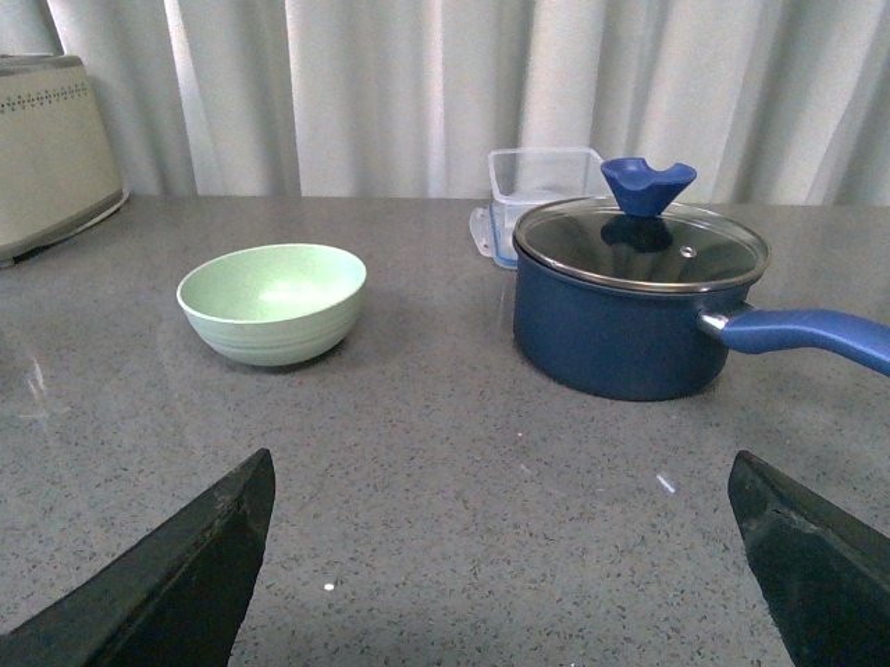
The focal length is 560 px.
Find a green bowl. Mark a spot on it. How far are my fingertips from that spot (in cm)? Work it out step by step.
Where the fingertips would meet: at (489, 464), depth ≈ 10.0 cm
Green bowl: at (267, 305), depth ≈ 45.8 cm
Ahead = object depth − fingertip depth = 45.8 − 10.0 = 35.8 cm
Right of the fingertips ≈ -15.5 cm
Down from the fingertips ≈ -5.2 cm
Total distance = √(ahead² + right² + down²) = √(35.8² + (-15.5)² + (-5.2)²) = 39.4 cm
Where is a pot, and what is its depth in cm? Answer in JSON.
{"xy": [632, 311], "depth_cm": 33.0}
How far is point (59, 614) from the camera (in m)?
0.062
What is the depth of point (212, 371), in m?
0.400
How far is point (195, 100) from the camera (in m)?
0.709
